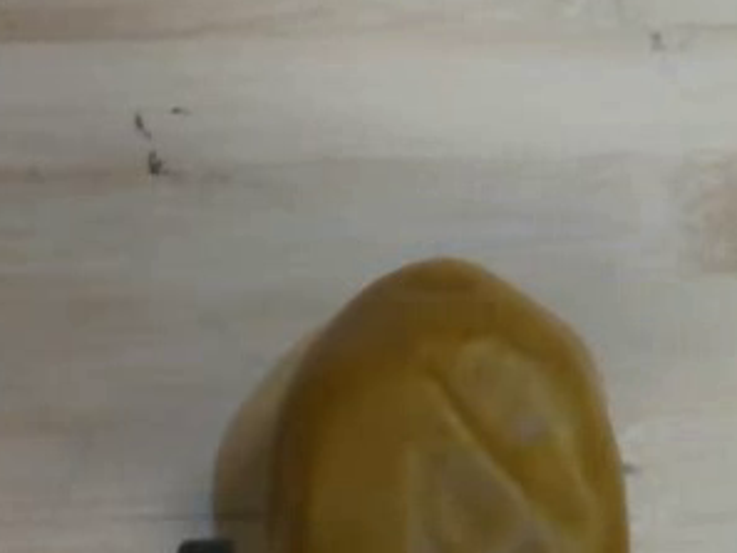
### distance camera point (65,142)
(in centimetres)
26.6

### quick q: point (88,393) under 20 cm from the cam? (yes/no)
no

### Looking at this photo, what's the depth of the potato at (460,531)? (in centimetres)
20.4

